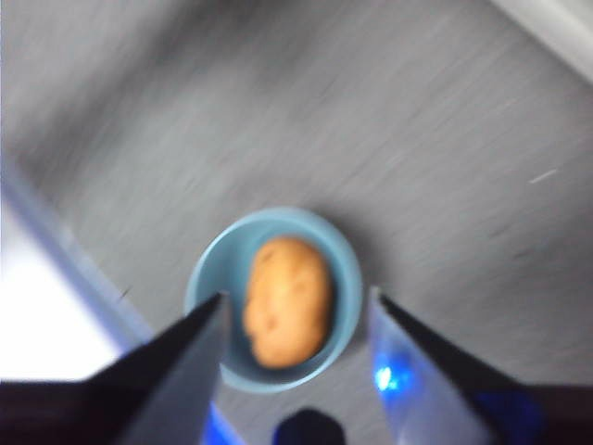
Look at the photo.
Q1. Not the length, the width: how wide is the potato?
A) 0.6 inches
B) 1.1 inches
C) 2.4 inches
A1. C) 2.4 inches

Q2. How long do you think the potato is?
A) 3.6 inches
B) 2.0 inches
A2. A) 3.6 inches

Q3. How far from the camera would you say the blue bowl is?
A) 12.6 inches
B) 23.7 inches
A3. A) 12.6 inches

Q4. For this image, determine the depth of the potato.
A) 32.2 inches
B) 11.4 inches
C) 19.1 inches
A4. B) 11.4 inches

